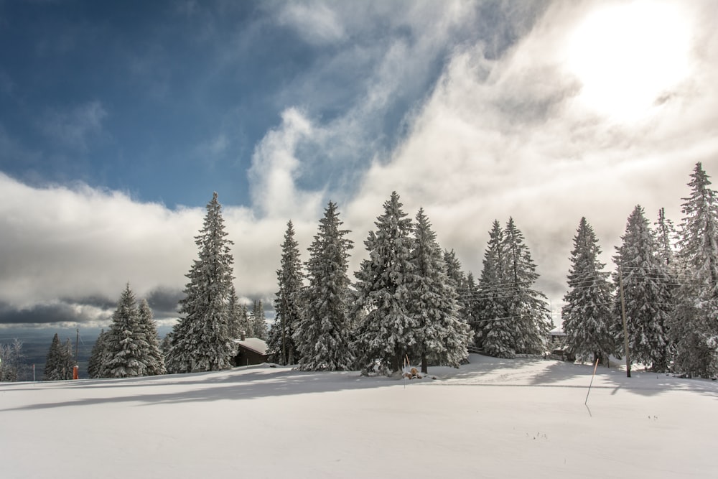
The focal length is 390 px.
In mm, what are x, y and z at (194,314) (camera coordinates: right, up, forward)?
(-15765, -7244, 37656)

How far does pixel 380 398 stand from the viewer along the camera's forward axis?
16.6m

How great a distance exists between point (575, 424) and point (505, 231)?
42.0m

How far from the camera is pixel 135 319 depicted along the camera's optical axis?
46.4 meters

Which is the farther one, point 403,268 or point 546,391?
point 403,268

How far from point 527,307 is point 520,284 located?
2707mm

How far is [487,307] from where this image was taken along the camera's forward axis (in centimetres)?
4694

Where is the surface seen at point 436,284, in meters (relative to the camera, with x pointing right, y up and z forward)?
(6.28, -3.62, 31.91)

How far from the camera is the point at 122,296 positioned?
46.7 meters

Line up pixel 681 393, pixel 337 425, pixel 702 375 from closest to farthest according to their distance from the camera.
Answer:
pixel 337 425 → pixel 681 393 → pixel 702 375

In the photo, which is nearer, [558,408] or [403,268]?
[558,408]

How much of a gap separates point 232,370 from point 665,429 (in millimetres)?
35145

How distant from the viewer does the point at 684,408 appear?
44.2 feet

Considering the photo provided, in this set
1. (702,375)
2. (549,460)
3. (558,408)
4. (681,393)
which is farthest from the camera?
(702,375)

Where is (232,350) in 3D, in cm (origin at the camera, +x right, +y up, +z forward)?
(-1239, -1081, 3831)

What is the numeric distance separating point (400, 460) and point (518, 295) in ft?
140

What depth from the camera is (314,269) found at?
35.1 meters

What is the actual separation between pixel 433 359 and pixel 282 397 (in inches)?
672

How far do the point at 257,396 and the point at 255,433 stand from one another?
9068 millimetres

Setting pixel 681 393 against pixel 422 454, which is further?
pixel 681 393

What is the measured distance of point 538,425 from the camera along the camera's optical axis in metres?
10.2

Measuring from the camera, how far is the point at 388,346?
27469 millimetres

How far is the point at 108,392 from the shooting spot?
20203 millimetres
